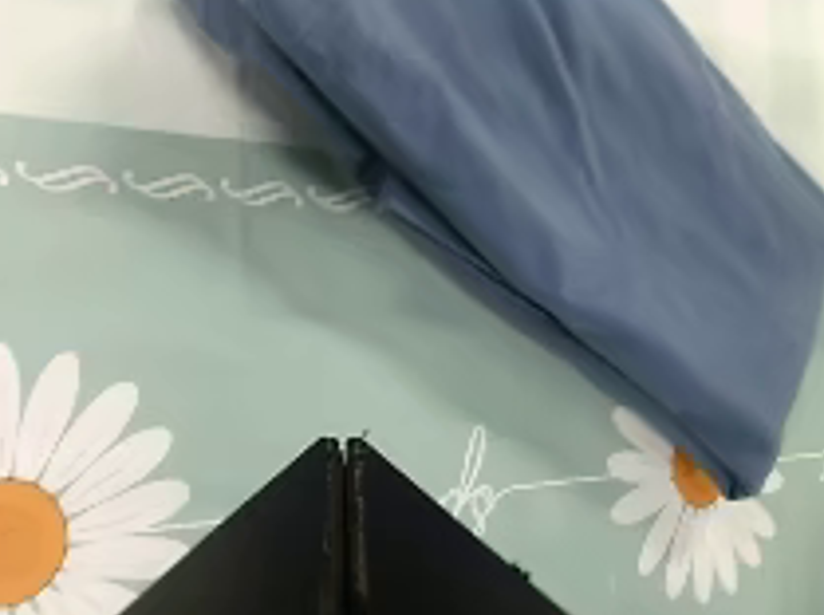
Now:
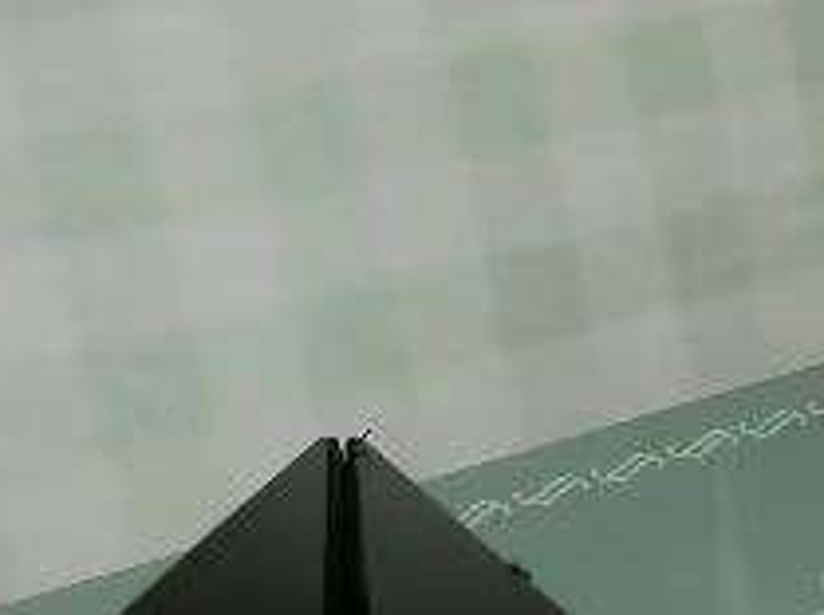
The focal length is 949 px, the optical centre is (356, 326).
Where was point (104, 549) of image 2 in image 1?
out of view
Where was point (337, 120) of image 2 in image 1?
out of view
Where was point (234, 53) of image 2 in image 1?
out of view
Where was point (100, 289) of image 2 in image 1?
out of view
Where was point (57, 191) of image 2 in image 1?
out of view
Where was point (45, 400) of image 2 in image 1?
out of view
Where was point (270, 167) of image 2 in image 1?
out of view
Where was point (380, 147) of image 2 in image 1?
out of view
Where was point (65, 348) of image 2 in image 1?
out of view
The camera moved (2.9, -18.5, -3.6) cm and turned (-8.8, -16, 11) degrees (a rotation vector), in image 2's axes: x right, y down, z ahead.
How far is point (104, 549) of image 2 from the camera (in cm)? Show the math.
Same point in image 1: out of view, so can't triangulate
Depth ≈ 34.0 cm
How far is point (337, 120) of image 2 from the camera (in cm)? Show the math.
Same point in image 1: out of view, so can't triangulate
Depth ≈ 35.8 cm
